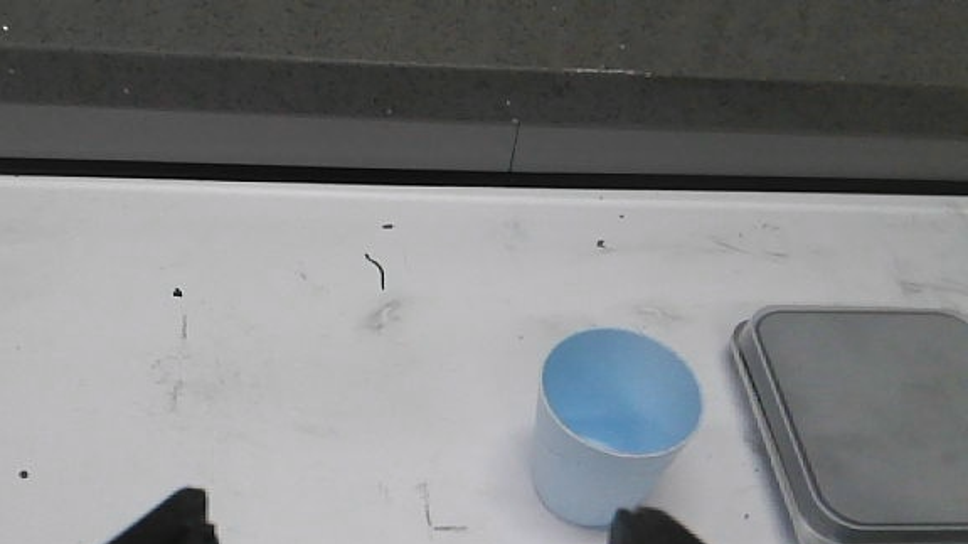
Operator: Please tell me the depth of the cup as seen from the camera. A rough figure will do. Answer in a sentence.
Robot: In camera coordinates, the cup has a depth of 43 centimeters.
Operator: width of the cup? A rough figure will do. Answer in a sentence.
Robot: The physical width of the cup comes out to 7 centimeters.
